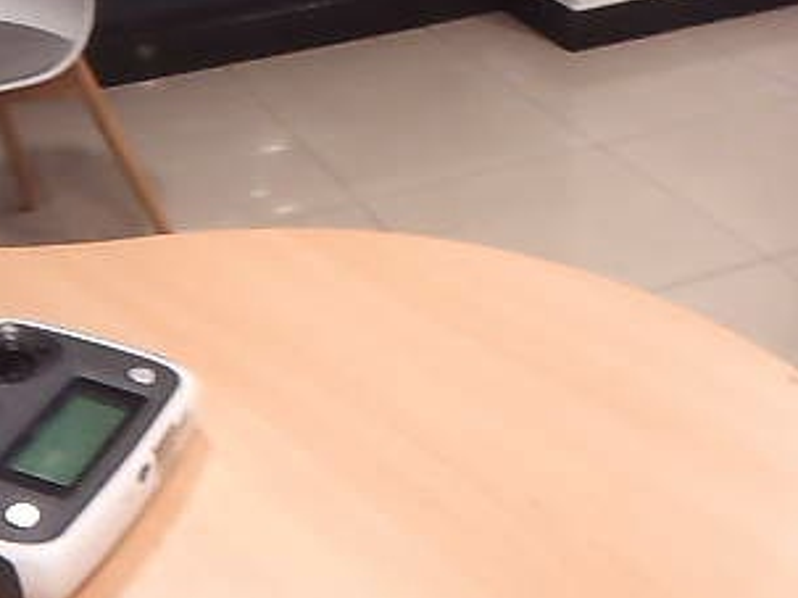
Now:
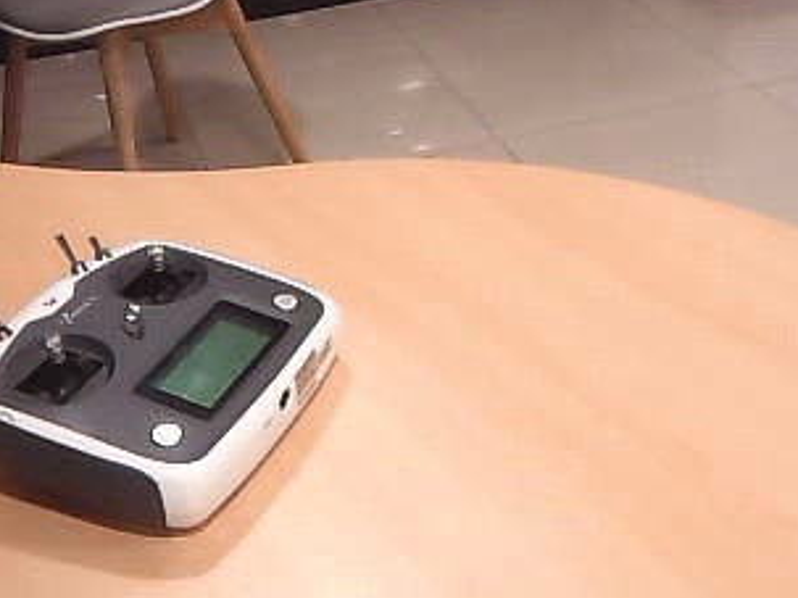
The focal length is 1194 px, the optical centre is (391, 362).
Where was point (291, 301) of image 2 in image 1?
[147, 375]
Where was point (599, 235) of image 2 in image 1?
[449, 299]
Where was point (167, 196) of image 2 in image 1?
[19, 271]
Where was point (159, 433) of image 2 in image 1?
[14, 514]
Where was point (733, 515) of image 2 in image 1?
[582, 564]
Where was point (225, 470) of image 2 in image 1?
[84, 548]
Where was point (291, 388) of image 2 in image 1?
[150, 462]
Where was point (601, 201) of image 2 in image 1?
[450, 266]
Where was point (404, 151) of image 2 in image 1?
[264, 214]
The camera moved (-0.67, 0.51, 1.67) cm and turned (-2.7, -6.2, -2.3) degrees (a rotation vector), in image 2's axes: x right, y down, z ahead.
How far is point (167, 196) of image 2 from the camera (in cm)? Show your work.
Same point in image 1: (19, 271)
Lens distortion: small
Without the rotation = (19, 271) rotated by (2.7, 6.2, 2.3) degrees = (160, 205)
Shift in y = 205 − 196 = 9 px, too small to triangulate
Depth by eye ≈ 85.8 cm
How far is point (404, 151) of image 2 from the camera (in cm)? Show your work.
Same point in image 1: (264, 214)
Lens distortion: small
Without the rotation = (264, 214) rotated by (2.7, 6.2, 2.3) degrees = (400, 155)
Shift in x = 400 − 404 = -4 px, too small to triangulate
Depth by eye ≈ 271.6 cm
